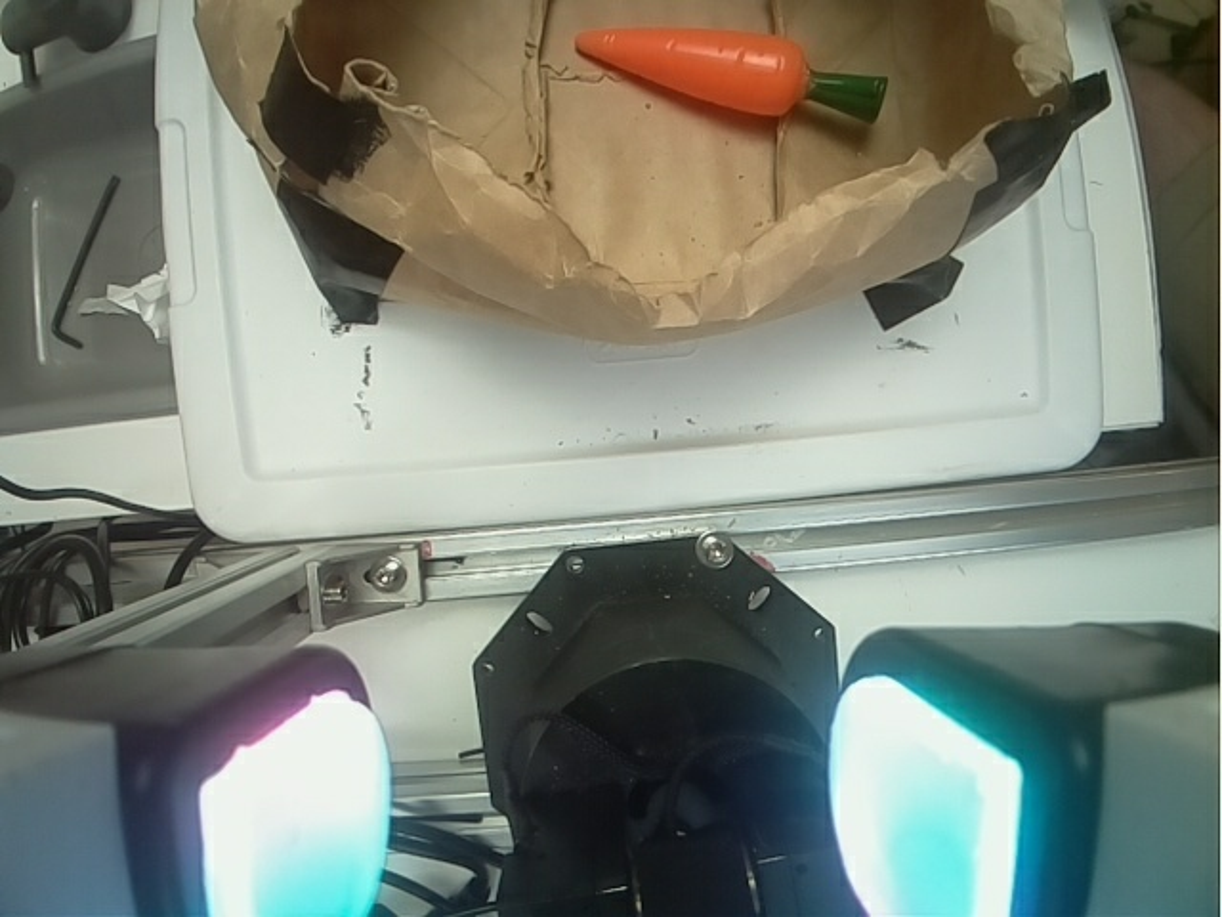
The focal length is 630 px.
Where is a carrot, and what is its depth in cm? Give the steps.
Pixel: (745, 71)
Edge pixels: (589, 56), (885, 87)
Size in pixels = sqrt((885 - 589)**2 + (87 - 56)**2) = 298 px
Actual size ~ 12.2 cm
Distance = focal length * actual size / size in pixels = 630 * 12.2 / 298 = 25.8 cm
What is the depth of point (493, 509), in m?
0.279
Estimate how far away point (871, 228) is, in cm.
16.1
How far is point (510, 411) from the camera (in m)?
0.277
